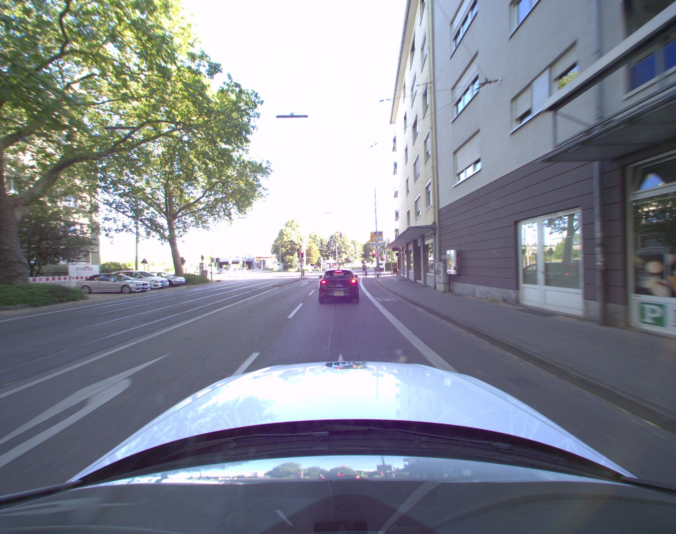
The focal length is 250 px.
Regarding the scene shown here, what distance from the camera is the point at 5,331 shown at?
670cm

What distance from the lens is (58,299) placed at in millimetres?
13015

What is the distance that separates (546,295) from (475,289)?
301cm

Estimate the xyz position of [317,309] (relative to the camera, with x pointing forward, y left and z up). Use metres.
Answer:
(9.23, 0.92, -1.57)

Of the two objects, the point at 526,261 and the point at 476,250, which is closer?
the point at 526,261

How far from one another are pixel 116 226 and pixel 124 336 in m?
25.3

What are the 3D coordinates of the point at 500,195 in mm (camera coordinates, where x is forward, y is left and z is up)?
(7991, -4998, 2181)

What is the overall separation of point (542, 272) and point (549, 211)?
5.14ft

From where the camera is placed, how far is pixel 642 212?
32.8 feet

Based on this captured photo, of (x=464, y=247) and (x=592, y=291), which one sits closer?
(x=592, y=291)

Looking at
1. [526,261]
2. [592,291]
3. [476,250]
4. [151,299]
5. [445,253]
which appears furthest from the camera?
[151,299]

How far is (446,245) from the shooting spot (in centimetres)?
1188

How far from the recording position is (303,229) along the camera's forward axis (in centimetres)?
7507

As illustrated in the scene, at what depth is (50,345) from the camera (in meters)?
5.22

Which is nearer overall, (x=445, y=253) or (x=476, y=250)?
(x=476, y=250)

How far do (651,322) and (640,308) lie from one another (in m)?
0.28

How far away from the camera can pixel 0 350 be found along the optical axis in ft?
16.6

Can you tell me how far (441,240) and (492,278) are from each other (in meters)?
4.16

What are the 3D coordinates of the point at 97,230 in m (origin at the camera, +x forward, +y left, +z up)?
(23.67, 22.91, 3.25)

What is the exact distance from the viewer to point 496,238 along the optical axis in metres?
8.24

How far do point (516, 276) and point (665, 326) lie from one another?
3333mm

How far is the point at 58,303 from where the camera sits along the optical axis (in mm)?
12960

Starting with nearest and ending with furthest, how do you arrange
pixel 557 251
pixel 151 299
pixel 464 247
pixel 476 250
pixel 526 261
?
pixel 557 251
pixel 526 261
pixel 476 250
pixel 464 247
pixel 151 299
